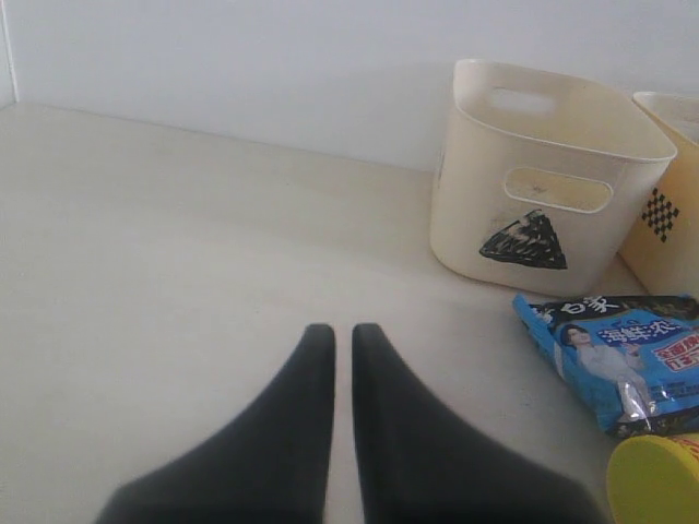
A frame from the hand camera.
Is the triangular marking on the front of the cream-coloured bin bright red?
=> No, the triangular marking is black.
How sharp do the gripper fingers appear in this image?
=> Blurred and out of focus.
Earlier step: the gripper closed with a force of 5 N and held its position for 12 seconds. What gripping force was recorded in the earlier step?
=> The recorded gripping force was 5 N.
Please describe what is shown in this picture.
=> A gripper with two dark fingers is positioned over a pale surface, with two cream-coloured bins, a blue printed packet and a partly visible yellow object on the right.
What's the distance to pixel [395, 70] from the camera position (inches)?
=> 23.9 inches.
